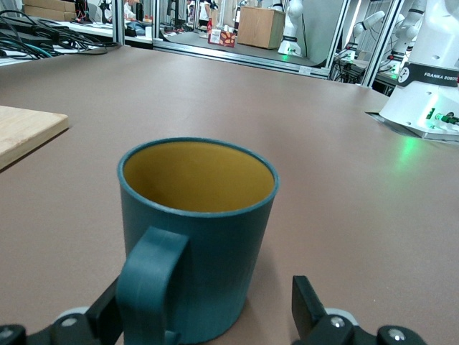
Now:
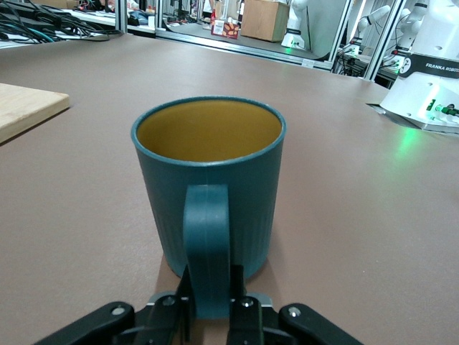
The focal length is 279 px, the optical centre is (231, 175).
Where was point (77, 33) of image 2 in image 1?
[74, 46]
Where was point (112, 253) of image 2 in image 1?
hidden
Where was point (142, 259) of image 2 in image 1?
hidden
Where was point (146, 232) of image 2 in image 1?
hidden
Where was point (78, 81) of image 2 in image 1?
[77, 99]
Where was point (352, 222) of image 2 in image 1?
[359, 245]
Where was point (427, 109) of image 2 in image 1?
[427, 118]
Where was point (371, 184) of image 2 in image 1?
[375, 201]
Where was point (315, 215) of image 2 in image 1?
[322, 238]
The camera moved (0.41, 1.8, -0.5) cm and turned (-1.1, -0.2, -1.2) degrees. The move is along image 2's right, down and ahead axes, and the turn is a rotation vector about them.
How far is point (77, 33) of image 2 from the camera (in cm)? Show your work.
Match in image 1: (74, 46)
Lens distortion: small
With the camera's turn undone = (74, 46) rotated by (1.1, 0.2, 1.2) degrees = (77, 36)
Shift in y = 36 - 33 = 3 px, too small to triangulate
Depth ≈ 102.7 cm
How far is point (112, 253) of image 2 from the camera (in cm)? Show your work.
Match in image 1: hidden, so can't triangulate
Depth ≈ 18.6 cm
